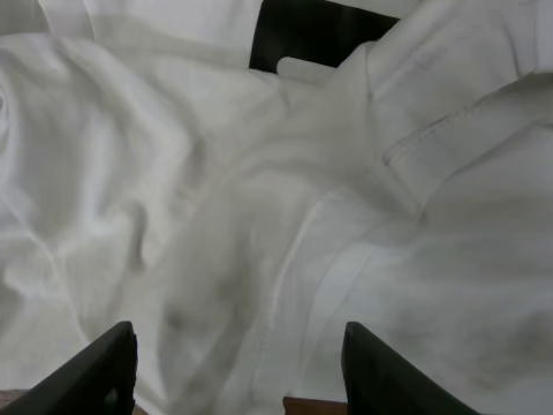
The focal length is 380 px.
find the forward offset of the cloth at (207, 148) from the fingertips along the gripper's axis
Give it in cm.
6.3 cm
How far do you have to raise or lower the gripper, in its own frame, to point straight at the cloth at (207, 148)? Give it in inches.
1.2 in up
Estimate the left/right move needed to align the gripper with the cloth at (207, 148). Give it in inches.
0.5 in left
